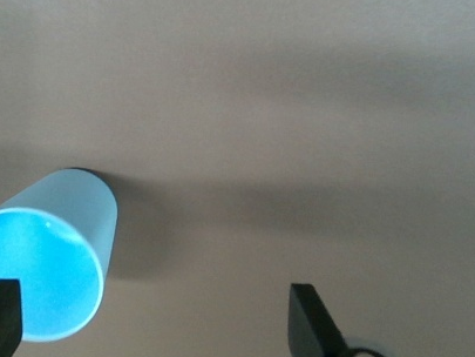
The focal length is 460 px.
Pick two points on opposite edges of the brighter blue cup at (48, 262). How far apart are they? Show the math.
Real span ≈ 7.5 cm
Edge pixels: (8, 201), (87, 322)
Apparent span = sqrt((87 - 8)^2 + (322 - 201)^2) = 145 px
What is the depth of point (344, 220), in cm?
30.1
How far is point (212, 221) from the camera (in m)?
0.303
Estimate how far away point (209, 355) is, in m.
0.336
